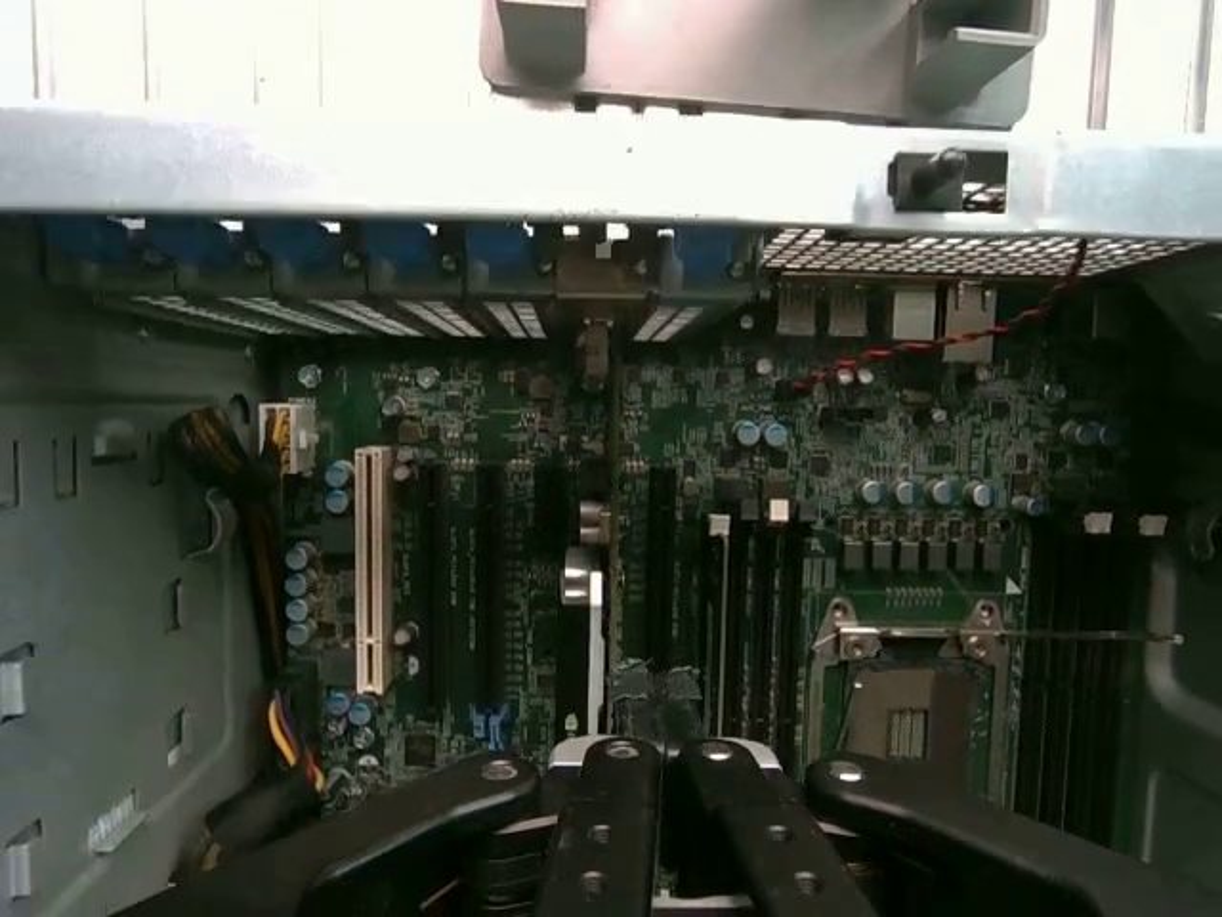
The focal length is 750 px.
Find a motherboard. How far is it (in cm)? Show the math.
Position in the image: (749, 530)
Edge pixels: (285, 547), (1029, 539)
Size in the image = √((1029 − 285)² + (547 − 539)²) = 744 px
Physical size ≈ 27.3 cm
Depth = focal length × physical size / size in the image = 750 × 27.3 / 744 = 27.5 cm
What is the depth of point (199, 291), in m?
0.16
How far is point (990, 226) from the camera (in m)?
0.12
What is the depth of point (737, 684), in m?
0.28
